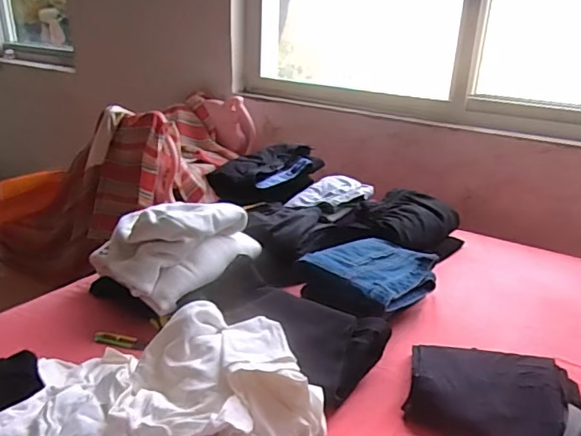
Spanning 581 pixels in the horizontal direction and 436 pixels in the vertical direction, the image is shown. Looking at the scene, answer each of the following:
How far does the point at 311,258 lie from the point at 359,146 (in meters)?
0.806

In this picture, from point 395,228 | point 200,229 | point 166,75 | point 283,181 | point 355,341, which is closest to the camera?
point 355,341

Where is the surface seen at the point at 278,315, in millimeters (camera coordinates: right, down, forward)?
(-21, 175, 908)

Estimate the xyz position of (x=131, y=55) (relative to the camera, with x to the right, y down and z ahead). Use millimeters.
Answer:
(-710, -724, 2249)

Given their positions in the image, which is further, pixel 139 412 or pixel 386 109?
pixel 386 109

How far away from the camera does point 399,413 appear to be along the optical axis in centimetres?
77.3

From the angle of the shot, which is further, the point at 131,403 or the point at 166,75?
the point at 166,75

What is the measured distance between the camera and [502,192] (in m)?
1.597

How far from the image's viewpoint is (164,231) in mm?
970

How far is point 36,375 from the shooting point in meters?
0.746

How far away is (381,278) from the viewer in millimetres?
990

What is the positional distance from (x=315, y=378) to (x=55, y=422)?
36.7cm

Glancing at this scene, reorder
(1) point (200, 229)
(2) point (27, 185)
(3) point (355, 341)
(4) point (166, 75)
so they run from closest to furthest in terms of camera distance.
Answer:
1. (3) point (355, 341)
2. (1) point (200, 229)
3. (2) point (27, 185)
4. (4) point (166, 75)

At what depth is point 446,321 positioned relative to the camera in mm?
1039

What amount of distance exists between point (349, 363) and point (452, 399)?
0.167m

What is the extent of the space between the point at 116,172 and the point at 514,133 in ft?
4.256

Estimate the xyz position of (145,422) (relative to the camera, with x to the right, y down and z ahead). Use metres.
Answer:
(-0.187, 0.265, 0.655)

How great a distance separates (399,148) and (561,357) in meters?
0.910

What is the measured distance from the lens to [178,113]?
199.8 cm

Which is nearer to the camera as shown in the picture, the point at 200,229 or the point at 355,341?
the point at 355,341

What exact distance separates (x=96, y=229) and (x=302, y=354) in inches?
47.05

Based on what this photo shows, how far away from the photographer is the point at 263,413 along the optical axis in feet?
2.316

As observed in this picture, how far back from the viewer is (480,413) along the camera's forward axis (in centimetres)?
76.5
